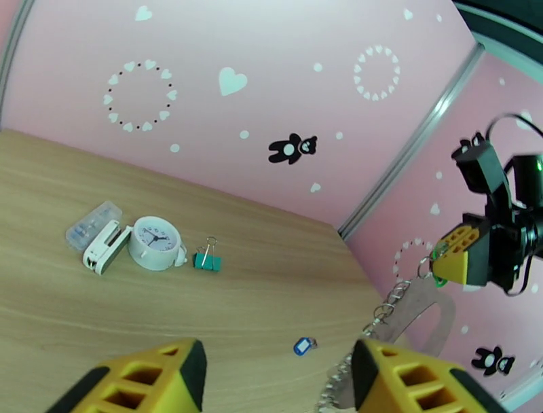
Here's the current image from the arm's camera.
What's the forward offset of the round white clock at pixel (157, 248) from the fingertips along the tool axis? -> Roughly 0.294 metres.
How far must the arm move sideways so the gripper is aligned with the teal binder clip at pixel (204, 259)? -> For the teal binder clip at pixel (204, 259): 0.133 metres left.
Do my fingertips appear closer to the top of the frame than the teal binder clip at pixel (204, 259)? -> No.
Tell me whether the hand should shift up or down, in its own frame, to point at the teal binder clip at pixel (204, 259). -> In the gripper frame, the vertical direction toward the teal binder clip at pixel (204, 259) is down.
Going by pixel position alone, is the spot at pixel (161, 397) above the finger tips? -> No.
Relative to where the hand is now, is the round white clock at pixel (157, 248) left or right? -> Easy: left.
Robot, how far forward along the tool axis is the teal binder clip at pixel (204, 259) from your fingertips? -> 0.341 metres from the fingertips.
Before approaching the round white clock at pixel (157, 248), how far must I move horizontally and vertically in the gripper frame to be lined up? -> In the tool frame, pointing the fingers straight at the round white clock at pixel (157, 248) calls for a shift of 0.197 metres left and 0.162 metres down.
